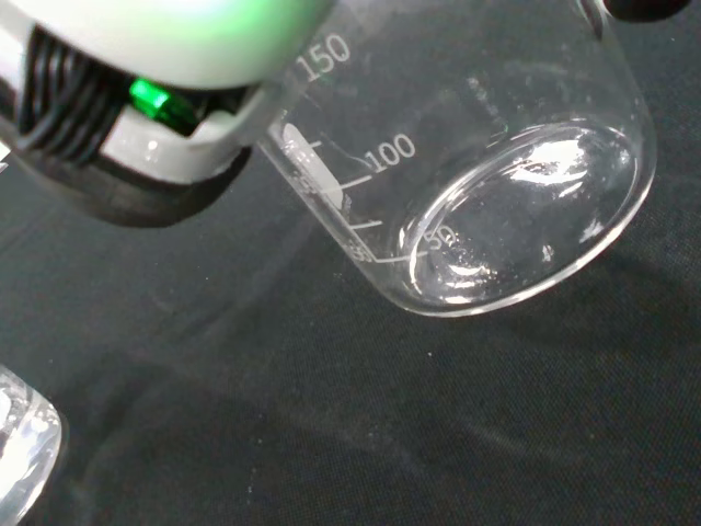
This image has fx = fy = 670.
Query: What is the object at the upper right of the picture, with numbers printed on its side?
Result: A clear beaker
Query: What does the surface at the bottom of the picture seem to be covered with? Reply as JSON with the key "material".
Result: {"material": "fabric"}
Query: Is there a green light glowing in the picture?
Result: Yes, a green light is glowing near the upper left.
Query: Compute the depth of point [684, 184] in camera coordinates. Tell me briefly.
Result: Close to 155 millimeters.
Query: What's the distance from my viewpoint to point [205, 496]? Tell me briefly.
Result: Maybe 165 millimeters.
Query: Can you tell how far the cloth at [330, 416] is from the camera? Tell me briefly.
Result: 162 millimeters.
